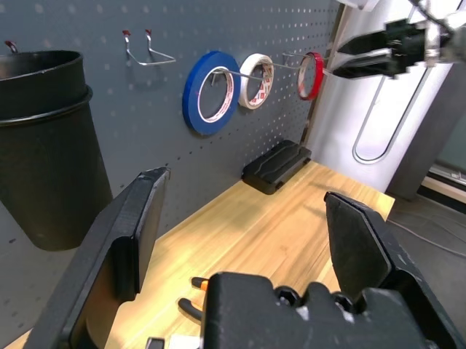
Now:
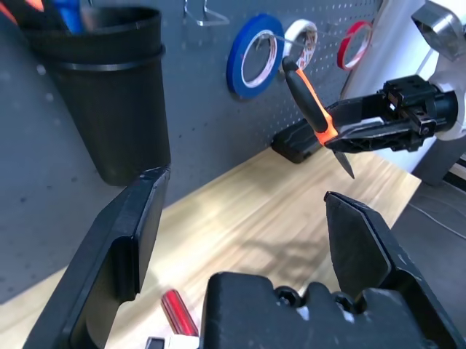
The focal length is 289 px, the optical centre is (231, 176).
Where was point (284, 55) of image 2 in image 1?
[242, 89]
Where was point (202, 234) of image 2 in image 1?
[172, 282]
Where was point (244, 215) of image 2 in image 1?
[217, 256]
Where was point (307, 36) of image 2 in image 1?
[264, 69]
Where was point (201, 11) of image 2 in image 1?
[146, 52]
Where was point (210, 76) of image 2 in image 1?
[165, 116]
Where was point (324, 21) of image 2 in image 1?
[279, 53]
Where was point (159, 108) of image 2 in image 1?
[89, 158]
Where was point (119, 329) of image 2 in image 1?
out of view
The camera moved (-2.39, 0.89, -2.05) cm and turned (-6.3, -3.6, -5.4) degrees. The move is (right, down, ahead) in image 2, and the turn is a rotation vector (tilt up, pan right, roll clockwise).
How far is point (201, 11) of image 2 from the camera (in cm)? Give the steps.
Match in image 1: (146, 52)
Lens distortion: small
Without the rotation = (146, 52) rotated by (6.3, 3.6, 5.4) degrees = (175, 8)
Shift in x = 175 − 201 = -26 px
Pixels from centre = 175 − 231 = -56 px
Depth = (focal length × move right − pixels from centre × move ahead) / shift = (289 × (-2.39) − (-56) × (-2.05)) / (-26) = (-690.71 − 114.8) / (-26) = -805.51 / (-26) = 31.0 cm
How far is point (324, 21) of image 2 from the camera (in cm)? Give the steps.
Match in image 1: (279, 53)
Lens distortion: small
Without the rotation = (279, 53) rotated by (6.3, 3.6, 5.4) degrees = (315, 18)
Shift in x = 315 − 324 = -9 px, too small to triangulate
Depth by eye ≈ 52.7 cm
